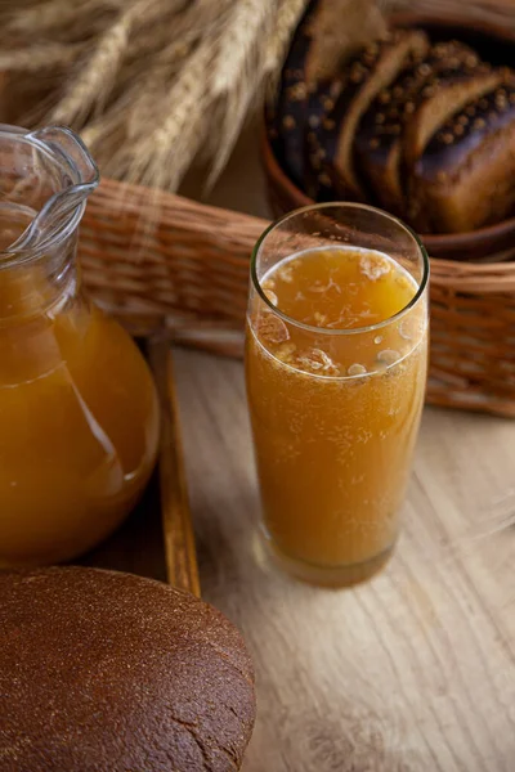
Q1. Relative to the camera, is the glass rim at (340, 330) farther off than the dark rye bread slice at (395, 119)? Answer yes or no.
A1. No.

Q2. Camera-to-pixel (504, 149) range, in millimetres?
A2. 670

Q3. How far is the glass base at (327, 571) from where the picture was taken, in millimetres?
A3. 647

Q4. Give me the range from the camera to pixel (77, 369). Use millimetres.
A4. 567

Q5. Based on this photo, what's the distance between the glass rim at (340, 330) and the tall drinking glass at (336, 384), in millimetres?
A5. 25

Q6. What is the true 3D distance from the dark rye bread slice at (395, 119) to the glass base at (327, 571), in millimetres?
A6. 204

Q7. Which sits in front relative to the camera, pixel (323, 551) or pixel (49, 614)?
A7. pixel (49, 614)

